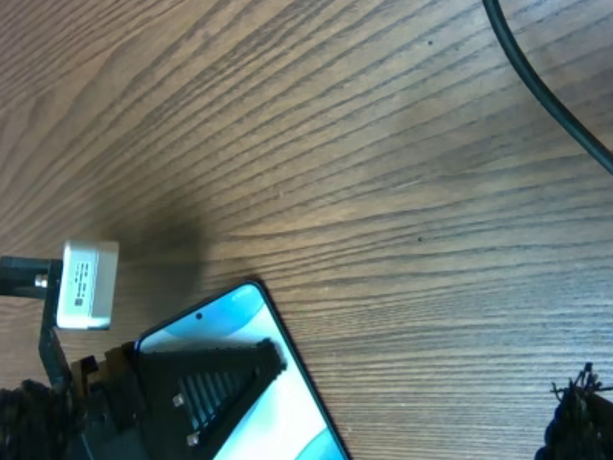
### checking depth order, the phone or the small white connector nearer the camera?
the small white connector

### The small white connector length?
0.038m

